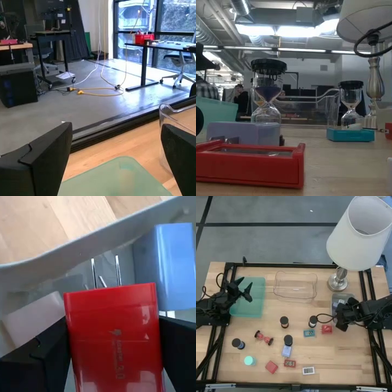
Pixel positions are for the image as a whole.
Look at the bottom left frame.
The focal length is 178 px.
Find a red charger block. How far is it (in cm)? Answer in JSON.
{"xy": [112, 334], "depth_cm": 8.6}
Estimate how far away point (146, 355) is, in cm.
8.5
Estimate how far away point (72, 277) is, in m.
0.148
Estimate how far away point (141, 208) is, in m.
0.159
